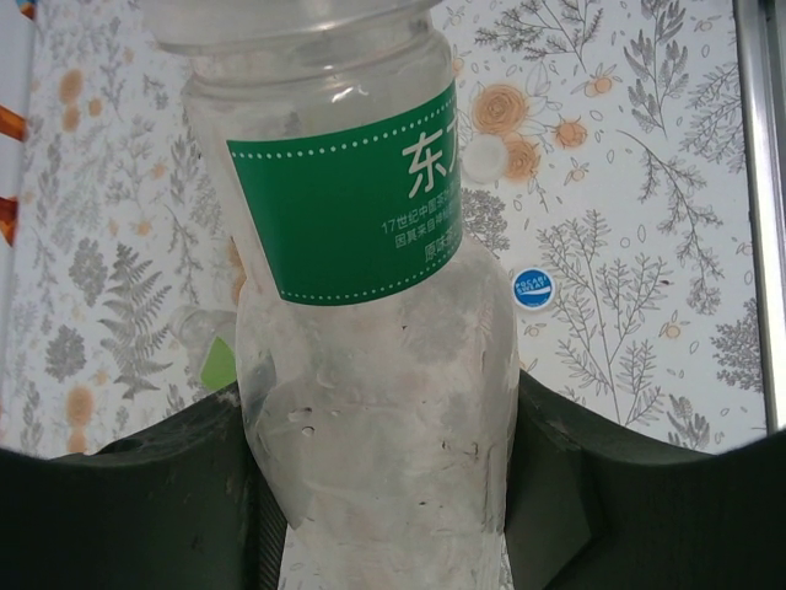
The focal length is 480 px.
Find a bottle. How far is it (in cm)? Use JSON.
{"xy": [367, 369], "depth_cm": 8.0}
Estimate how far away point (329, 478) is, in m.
0.089
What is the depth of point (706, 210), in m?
0.295
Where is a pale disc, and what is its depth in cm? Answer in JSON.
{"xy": [483, 157], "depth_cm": 35.2}
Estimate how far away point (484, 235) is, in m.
0.346
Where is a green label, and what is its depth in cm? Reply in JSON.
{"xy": [355, 204], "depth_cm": 6.4}
